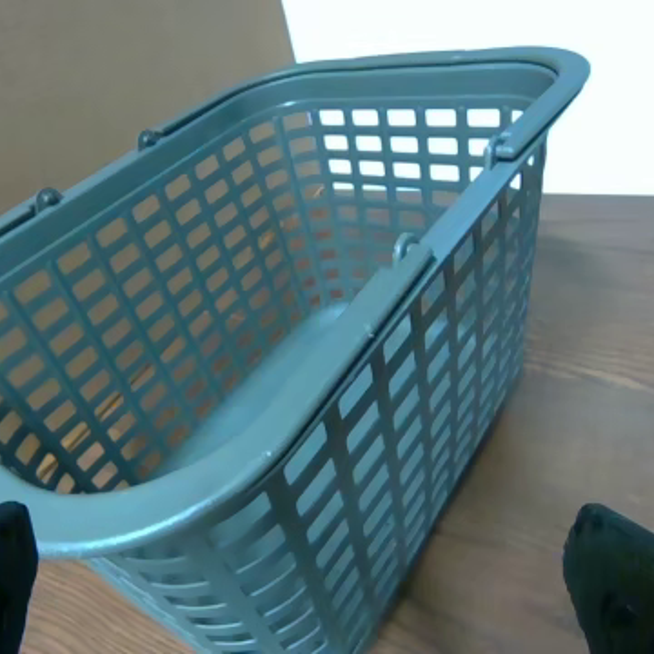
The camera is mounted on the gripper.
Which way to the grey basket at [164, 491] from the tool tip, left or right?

left

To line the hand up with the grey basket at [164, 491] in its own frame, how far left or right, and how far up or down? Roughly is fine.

left 4 centimeters, down 5 centimeters

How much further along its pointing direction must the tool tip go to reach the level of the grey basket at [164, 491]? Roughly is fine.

around 6 centimeters

